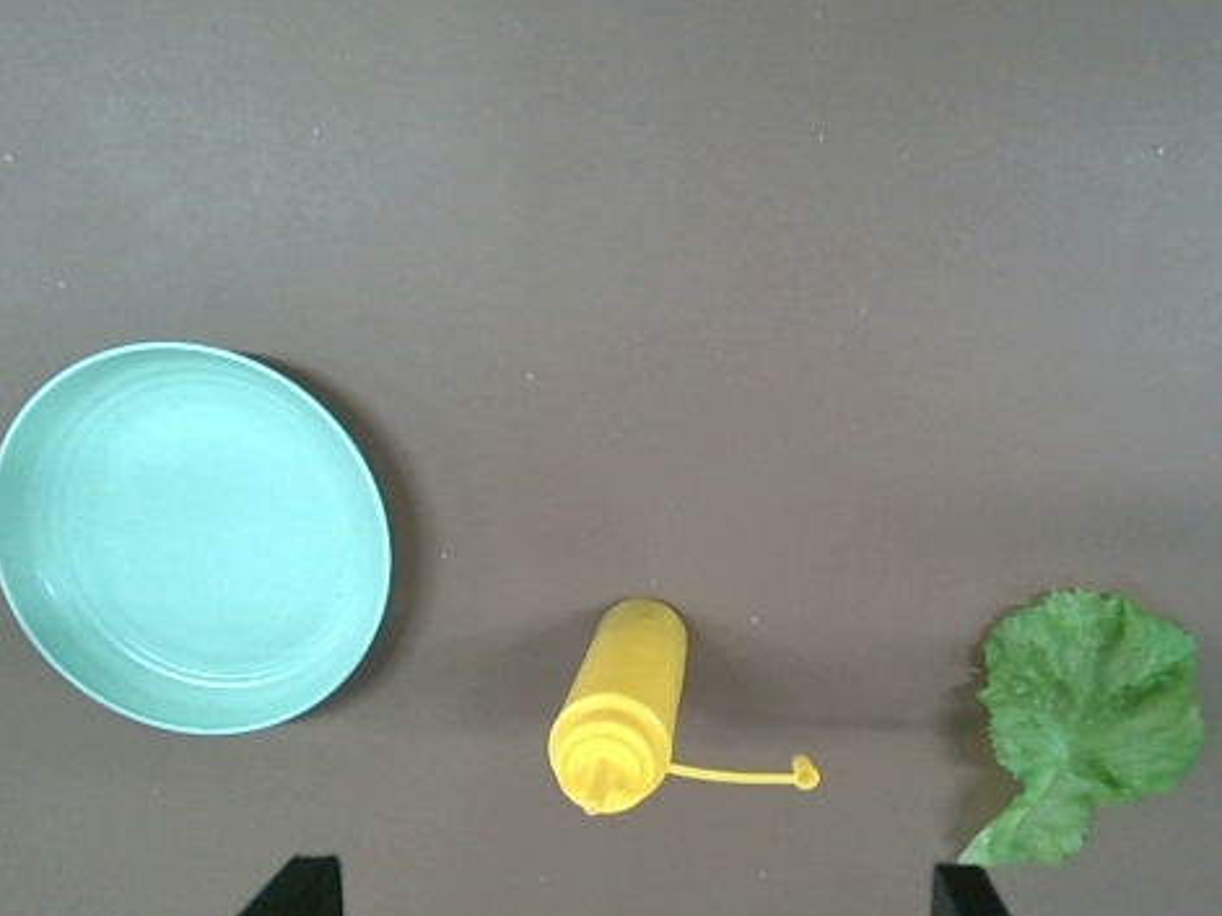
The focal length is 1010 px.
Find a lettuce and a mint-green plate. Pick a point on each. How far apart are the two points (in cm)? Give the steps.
Lettuce: pixel (1088, 696), depth ≈ 51.6 cm
Mint-green plate: pixel (182, 515), depth ≈ 50.3 cm
Offset across the image ≈ 47.0 cm
Depth offset = 51.6 − 50.3 = 1.3 cm
Distance = √(offset across the image² + depth offset²) = √(47.0² + 1.3²) = 47.0 cm
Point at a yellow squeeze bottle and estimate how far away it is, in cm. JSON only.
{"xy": [616, 725], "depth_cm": 37.5}
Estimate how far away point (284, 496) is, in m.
0.501
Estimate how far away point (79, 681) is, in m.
0.504
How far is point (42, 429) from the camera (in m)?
0.481
